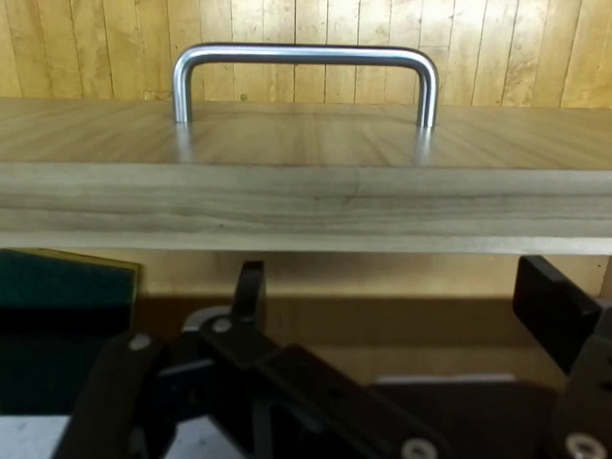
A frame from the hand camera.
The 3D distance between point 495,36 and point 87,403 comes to 93 cm.
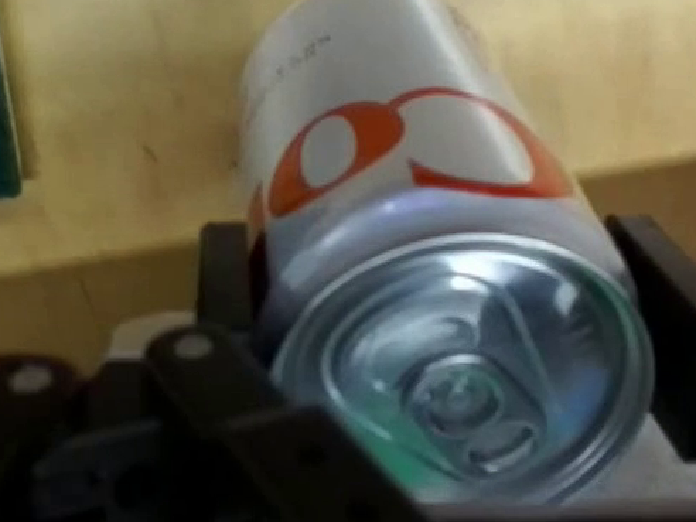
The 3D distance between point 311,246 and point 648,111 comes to 18 cm.
